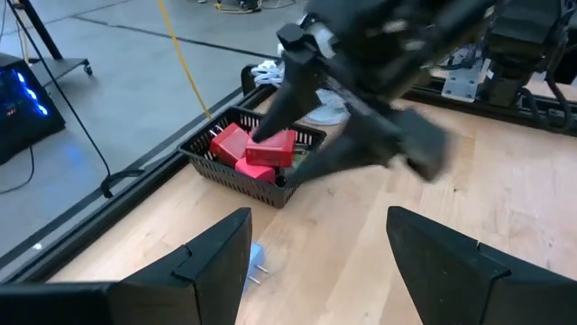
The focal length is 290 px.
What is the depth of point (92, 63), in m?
2.902
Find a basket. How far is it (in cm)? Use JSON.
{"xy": [275, 195], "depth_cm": 32.7}
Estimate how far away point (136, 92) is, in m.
2.430
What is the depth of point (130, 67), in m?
2.805
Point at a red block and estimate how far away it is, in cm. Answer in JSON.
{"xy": [269, 153], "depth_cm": 33.6}
